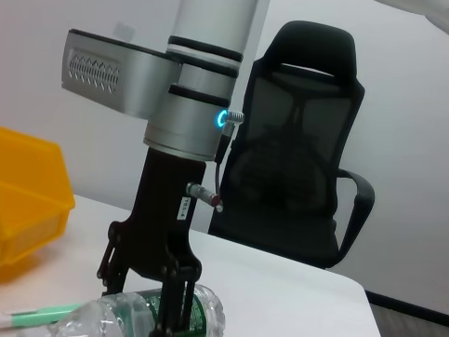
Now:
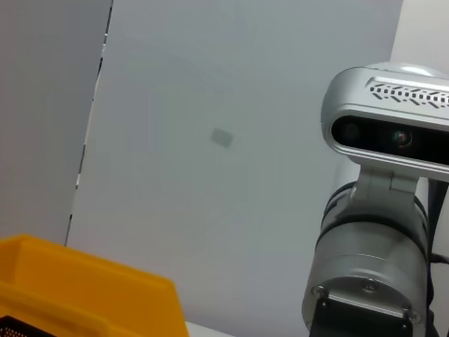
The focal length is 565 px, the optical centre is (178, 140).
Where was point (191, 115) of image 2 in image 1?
[95, 8]
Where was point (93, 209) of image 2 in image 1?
[1, 95]
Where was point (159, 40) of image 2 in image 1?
out of view
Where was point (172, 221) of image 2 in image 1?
[76, 108]
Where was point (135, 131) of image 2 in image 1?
[42, 21]
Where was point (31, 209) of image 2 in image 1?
out of view
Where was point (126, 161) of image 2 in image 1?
[33, 50]
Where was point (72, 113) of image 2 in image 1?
out of view
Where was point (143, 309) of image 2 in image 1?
[32, 169]
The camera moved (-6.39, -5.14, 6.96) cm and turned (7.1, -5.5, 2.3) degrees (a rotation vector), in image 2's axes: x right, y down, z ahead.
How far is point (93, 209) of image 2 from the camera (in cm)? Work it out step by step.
Same point in image 1: (1, 95)
Lens distortion: small
Corrected for the turn = (1, 95) rotated by (-7.1, 5.5, -2.3) degrees = (59, 171)
Disparity in y = 171 − 209 = -38 px
Pixels from centre = 171 − 140 = 31 px
Depth = (focal length × move down − pixels from centre × move ahead) ÷ disparity = (565 × (-5.14) − 31 × 6.96) ÷ (-38) = (-2904.1 − 215.76) ÷ (-38) = -3119.86 ÷ (-38) = 82.1 cm
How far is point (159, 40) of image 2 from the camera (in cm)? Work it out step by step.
Same point in image 1: out of view, so can't triangulate
Estimated depth ≈ 80.6 cm
